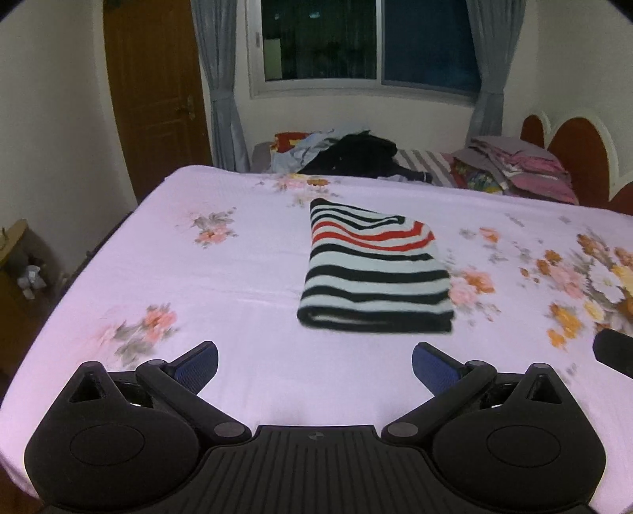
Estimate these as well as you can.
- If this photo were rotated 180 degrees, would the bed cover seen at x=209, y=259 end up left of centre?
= no
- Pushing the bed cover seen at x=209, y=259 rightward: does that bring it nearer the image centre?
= yes
